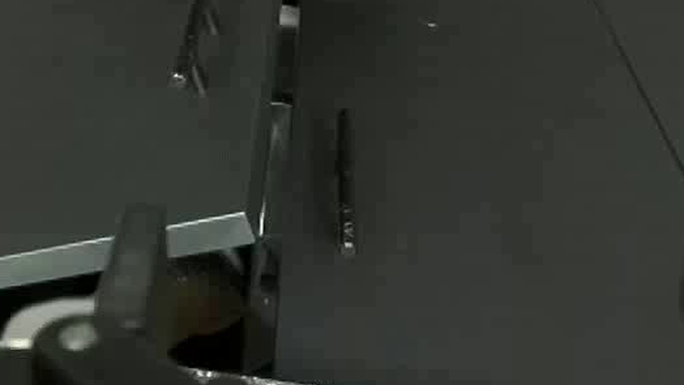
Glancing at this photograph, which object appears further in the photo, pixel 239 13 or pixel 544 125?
pixel 544 125

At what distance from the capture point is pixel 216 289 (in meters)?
0.58

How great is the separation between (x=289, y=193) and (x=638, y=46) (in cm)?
48.4

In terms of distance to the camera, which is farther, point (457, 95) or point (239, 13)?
point (457, 95)

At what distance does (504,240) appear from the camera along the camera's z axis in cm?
66.1

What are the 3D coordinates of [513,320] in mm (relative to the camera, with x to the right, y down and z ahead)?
(103, 77, 594)

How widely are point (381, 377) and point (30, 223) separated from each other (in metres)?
0.21

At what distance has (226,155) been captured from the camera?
0.50 meters

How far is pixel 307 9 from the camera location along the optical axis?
927 millimetres

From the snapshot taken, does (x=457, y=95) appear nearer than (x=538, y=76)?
Yes

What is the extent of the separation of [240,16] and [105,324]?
54.3cm

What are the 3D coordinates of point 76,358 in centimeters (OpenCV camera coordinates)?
(-3.2, 2.0, 11.4)

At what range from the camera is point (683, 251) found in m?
0.69

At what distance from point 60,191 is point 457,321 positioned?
0.25 metres

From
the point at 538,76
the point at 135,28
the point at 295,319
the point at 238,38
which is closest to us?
the point at 295,319

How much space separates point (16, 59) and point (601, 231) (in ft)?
1.42

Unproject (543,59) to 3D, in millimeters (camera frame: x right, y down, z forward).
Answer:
(188, -126, 914)

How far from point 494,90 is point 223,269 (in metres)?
0.36

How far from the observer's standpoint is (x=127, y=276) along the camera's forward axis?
136mm

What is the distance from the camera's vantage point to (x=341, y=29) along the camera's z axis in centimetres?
89.9

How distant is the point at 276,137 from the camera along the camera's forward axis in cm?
72.6

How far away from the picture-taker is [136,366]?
0.370 ft

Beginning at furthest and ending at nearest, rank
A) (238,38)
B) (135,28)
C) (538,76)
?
1. (538,76)
2. (135,28)
3. (238,38)
